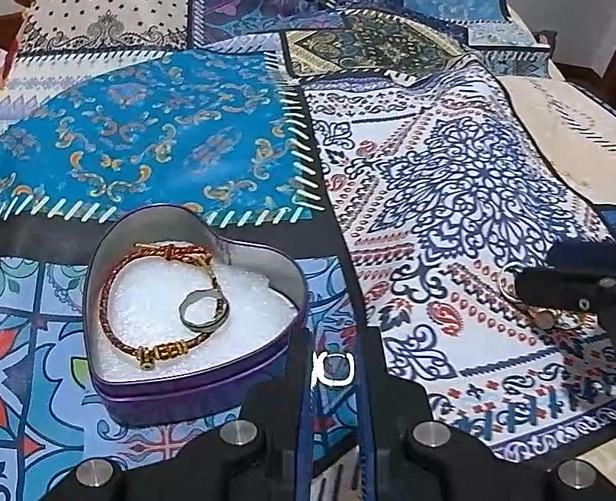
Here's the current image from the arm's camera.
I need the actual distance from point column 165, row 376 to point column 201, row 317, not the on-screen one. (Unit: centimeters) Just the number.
3.3

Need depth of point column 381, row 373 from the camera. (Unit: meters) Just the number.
0.099

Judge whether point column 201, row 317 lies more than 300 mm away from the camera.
no

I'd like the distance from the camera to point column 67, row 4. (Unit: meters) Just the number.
0.471

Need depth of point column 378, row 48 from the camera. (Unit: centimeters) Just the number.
46.9

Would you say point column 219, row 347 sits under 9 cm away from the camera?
no

